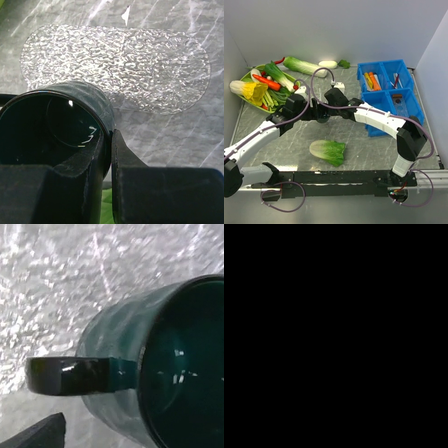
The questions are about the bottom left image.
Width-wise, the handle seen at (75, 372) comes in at 1.5cm.
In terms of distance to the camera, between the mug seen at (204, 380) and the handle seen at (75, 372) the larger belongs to the mug.
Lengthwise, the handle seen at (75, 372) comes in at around 4.6cm.
